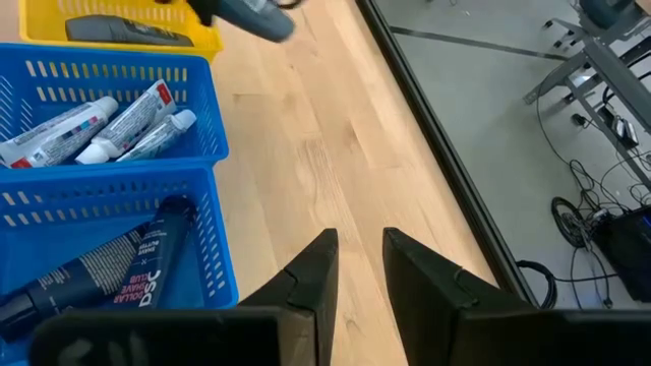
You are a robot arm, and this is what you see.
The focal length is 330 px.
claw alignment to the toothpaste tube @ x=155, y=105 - 0.167 m to the left, 0.019 m up
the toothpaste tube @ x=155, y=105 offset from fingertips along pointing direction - 0.208 m
